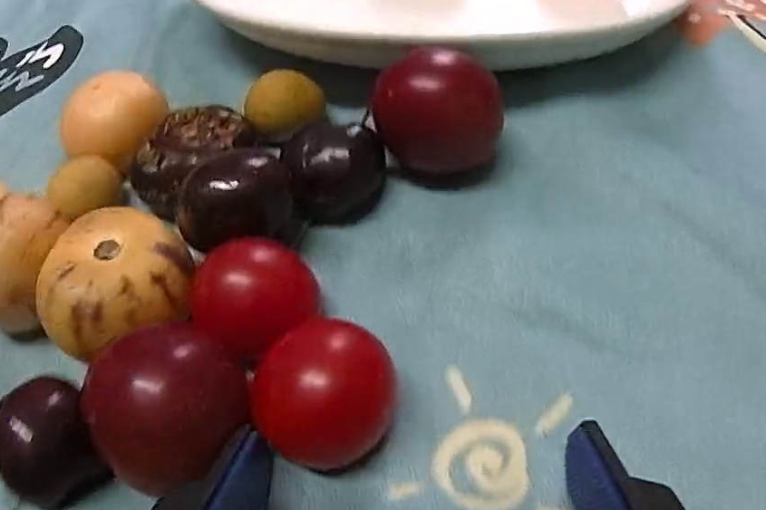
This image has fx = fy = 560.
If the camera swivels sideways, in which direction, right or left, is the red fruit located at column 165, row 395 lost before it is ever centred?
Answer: right
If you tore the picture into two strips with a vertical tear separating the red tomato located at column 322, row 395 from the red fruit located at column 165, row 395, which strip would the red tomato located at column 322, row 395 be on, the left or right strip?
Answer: right
